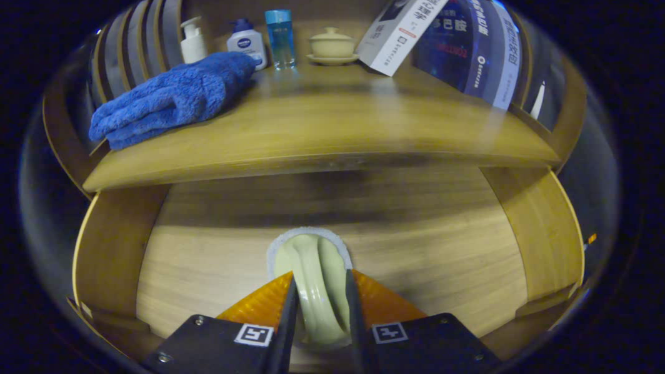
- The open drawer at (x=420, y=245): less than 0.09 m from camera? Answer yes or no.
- No
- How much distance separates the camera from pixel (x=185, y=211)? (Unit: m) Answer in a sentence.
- Seen from the camera, pixel (x=185, y=211) lies at a depth of 0.222 m.
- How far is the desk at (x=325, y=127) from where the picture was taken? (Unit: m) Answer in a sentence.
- The z-distance from the camera to the desk at (x=325, y=127) is 0.126 m.
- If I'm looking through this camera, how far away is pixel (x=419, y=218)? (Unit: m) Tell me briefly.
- The image puts pixel (x=419, y=218) at a depth of 0.202 m.
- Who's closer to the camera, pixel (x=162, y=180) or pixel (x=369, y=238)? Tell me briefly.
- Depth-wise, of pixel (x=162, y=180) and pixel (x=369, y=238), the nearer is pixel (x=162, y=180).
